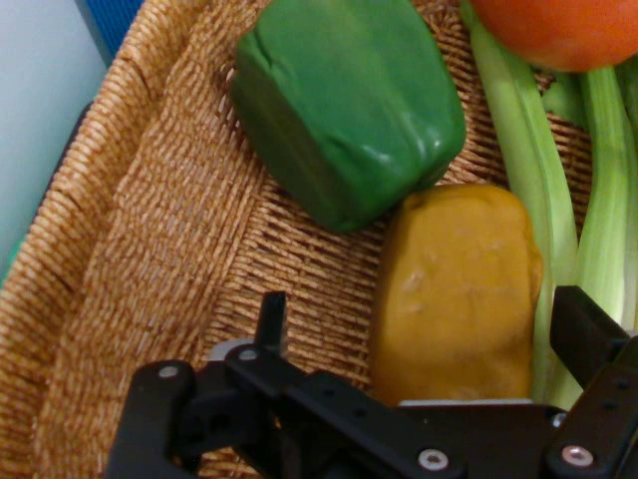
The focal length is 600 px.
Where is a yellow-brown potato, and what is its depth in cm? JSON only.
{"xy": [459, 289], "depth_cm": 18.9}
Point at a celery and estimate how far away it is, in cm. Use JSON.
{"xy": [538, 170], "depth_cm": 23.9}
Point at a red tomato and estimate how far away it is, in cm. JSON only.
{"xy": [563, 24], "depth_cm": 21.4}
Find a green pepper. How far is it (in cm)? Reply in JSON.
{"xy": [349, 105], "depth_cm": 19.5}
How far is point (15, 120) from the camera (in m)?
0.46
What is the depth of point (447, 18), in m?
0.28
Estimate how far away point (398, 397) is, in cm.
18.4
